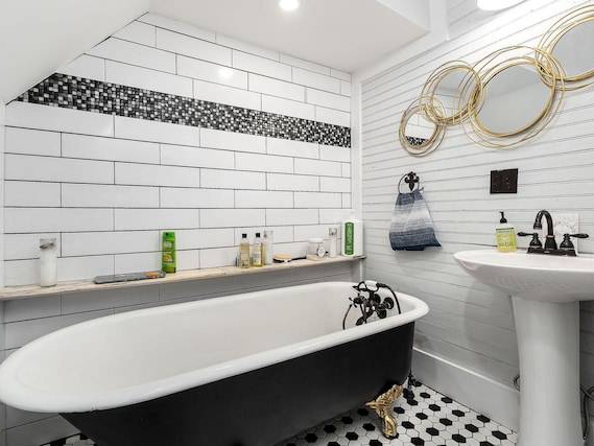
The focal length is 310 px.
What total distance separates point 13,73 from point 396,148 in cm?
223

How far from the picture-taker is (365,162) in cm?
261

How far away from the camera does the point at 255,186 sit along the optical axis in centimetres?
224

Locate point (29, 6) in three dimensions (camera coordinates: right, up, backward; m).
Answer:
(-0.99, 0.80, -1.13)

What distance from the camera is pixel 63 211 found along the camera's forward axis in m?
1.62

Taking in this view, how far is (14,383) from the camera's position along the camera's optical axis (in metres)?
0.91

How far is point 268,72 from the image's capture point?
229 cm

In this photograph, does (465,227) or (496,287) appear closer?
(496,287)

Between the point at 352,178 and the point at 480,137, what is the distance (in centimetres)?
107

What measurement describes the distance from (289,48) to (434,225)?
1638 millimetres

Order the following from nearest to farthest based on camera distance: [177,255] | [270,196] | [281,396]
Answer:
[281,396]
[177,255]
[270,196]

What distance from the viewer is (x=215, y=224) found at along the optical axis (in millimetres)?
2078

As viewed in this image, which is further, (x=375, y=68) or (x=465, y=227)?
(x=375, y=68)

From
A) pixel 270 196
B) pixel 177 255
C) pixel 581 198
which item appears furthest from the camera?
pixel 270 196

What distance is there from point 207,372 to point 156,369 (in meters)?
0.77

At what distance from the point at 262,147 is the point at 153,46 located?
0.90m

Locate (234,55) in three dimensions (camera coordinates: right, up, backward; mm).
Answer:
(-434, 1152, -2137)

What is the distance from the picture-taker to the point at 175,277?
5.79 feet

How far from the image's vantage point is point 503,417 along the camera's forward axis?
1.72 meters

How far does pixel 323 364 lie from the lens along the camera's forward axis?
134 cm

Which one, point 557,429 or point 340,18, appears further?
point 340,18

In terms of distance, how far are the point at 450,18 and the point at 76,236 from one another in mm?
2573

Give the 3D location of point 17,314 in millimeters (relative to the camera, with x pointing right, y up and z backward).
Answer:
(-1377, -452, -1503)
